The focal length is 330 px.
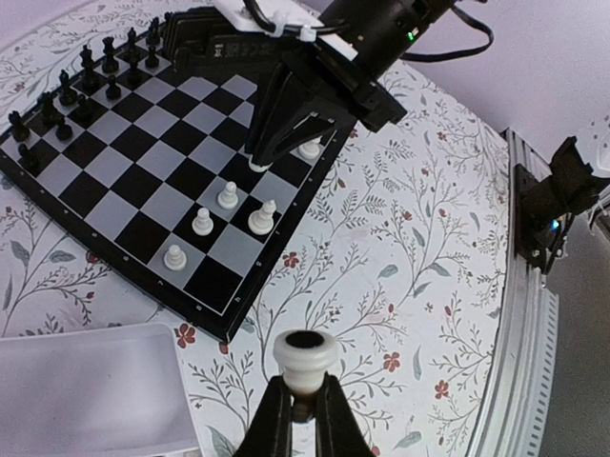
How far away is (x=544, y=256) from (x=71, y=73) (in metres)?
0.658

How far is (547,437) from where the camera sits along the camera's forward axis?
0.258 m

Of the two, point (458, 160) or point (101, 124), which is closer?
point (101, 124)

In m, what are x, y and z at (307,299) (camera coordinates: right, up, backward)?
(0.004, -0.060, -0.255)

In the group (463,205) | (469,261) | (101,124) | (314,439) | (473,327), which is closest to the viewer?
(314,439)

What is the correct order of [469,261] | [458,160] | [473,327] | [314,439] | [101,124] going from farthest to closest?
[458,160] > [469,261] > [473,327] > [101,124] > [314,439]

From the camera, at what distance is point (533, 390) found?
282mm

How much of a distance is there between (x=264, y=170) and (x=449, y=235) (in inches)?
8.53

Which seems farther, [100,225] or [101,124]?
[101,124]

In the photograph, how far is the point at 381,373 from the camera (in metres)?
0.244

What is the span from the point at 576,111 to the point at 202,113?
26.13 inches

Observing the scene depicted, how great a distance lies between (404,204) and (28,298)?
1.185 ft

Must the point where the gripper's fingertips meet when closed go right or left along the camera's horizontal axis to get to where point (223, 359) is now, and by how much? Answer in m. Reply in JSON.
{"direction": "left", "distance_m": 0.056}

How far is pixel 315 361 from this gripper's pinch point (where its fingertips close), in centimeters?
2.3

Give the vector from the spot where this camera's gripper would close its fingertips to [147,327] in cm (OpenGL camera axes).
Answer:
(-10.1, -1.5, -9.3)

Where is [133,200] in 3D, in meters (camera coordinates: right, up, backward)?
(-0.129, 0.018, -0.226)

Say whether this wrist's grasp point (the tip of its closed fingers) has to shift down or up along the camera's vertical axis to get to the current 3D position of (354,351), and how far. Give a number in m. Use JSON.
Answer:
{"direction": "down", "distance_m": 0.051}

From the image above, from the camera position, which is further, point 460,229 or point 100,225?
point 460,229

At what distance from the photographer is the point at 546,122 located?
1.654ft

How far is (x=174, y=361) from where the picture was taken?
0.196 meters

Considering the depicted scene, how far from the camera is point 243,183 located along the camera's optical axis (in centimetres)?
26.4

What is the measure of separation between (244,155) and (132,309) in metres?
0.158

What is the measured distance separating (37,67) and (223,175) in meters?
0.289

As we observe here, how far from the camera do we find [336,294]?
0.265 meters

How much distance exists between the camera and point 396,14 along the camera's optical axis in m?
0.152

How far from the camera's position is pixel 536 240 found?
0.386m

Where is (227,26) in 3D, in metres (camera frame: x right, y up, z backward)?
(-0.031, 0.082, -0.116)
